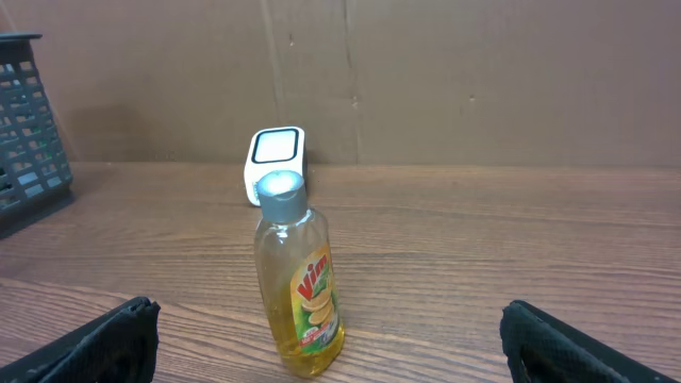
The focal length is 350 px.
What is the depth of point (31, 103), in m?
0.54
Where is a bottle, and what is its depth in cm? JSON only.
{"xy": [299, 292], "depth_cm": 23.3}
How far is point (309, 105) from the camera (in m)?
0.62
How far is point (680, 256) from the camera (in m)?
0.35
